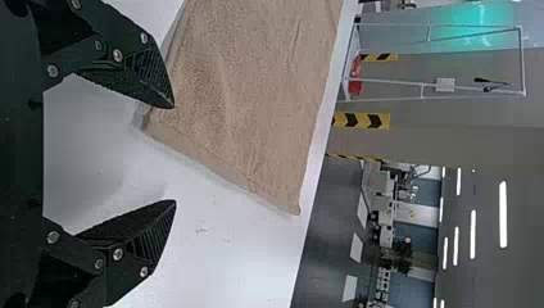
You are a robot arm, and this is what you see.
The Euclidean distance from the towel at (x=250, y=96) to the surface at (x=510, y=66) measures 2.5 m.
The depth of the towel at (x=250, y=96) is 0.3 m.
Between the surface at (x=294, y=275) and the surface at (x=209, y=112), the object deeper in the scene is the surface at (x=294, y=275).
